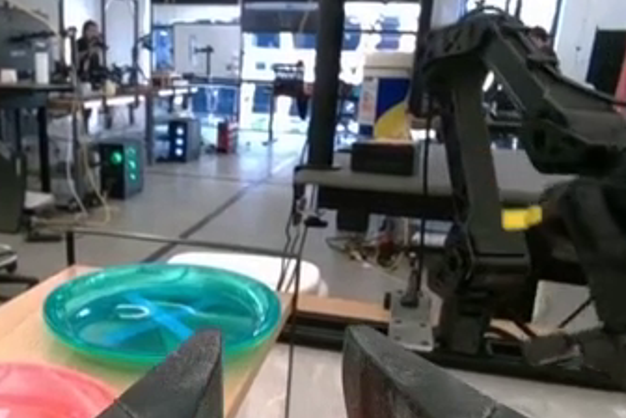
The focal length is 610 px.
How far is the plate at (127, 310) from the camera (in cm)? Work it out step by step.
Actual size ≈ 15.0 cm
Edge pixels: (45, 315), (280, 315)
Size in pixels = 280 − 45 = 235 px
Distance = focal length × actual size ÷ size in pixels = 610 × 15.0 ÷ 235 = 38.9 cm
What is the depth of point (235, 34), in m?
5.34
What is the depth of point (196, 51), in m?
5.37
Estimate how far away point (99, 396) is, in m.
0.29
